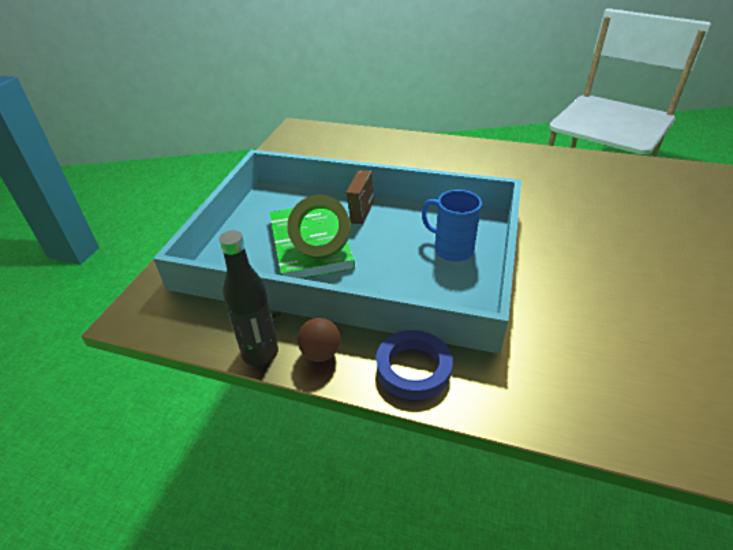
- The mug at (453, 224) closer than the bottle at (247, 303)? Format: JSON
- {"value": false}
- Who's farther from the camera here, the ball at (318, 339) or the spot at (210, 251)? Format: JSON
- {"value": "spot at (210, 251)"}
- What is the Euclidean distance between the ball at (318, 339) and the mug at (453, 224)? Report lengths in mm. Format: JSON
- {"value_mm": 330}
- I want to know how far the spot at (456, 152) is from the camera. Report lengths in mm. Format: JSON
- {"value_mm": 1274}
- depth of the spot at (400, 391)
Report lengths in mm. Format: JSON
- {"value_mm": 729}
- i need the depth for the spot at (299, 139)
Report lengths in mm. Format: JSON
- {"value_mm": 1348}
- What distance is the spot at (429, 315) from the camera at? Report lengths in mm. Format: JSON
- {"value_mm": 783}
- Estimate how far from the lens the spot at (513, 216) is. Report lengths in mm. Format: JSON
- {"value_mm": 938}
